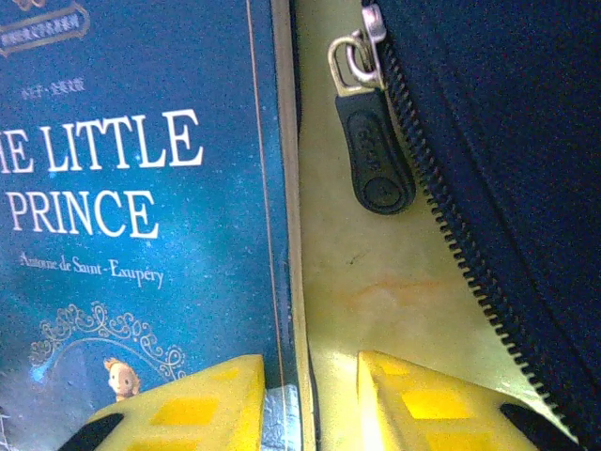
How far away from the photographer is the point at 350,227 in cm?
9.2

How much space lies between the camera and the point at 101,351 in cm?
11.8

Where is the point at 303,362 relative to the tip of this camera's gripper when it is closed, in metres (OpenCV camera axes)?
(-0.002, 0.000, 0.006)

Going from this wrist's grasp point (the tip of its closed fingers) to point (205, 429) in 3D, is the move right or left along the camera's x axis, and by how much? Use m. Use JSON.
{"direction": "left", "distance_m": 0.018}

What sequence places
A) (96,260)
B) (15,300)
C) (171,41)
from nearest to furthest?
(171,41) < (96,260) < (15,300)

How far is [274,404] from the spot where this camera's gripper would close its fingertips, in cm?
1.6

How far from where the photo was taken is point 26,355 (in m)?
0.14

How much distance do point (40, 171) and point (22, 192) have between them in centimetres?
1.3

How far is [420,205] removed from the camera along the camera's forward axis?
0.09 m

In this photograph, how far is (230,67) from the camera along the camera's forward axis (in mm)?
79

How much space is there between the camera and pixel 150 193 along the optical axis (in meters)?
0.10

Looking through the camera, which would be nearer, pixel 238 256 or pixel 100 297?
pixel 238 256

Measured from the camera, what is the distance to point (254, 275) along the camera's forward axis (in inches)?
3.51

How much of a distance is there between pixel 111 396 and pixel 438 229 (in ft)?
0.38

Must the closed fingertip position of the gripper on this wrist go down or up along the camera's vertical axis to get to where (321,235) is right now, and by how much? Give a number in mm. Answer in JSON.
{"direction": "up", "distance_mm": 34}

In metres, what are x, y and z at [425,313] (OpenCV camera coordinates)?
(0.031, 0.022, 0.091)

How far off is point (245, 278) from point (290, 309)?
0.01 m

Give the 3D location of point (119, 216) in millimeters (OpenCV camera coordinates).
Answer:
(-51, -3, 102)

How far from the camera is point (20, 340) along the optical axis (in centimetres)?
13.4

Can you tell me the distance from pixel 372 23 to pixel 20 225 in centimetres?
12.4

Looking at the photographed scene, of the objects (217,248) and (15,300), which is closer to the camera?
(217,248)

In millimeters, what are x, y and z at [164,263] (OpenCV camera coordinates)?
(-38, 10, 99)

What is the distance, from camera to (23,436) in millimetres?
148

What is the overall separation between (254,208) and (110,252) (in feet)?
0.17

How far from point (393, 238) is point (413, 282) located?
12mm

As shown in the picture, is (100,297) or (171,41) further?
(100,297)

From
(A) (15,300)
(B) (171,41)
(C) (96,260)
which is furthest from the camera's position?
(A) (15,300)
